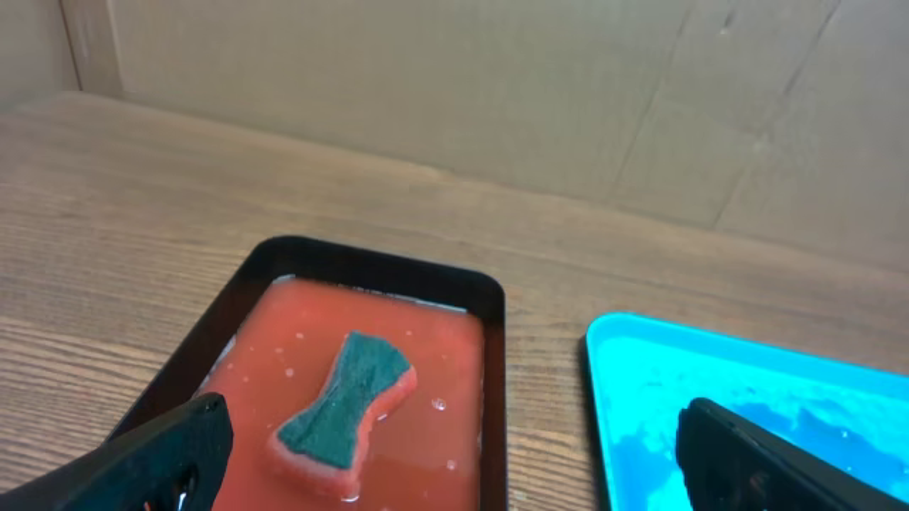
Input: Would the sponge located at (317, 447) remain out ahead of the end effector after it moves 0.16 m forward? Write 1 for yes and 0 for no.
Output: 0
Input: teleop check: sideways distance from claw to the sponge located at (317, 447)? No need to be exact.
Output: Maybe 7 cm left.
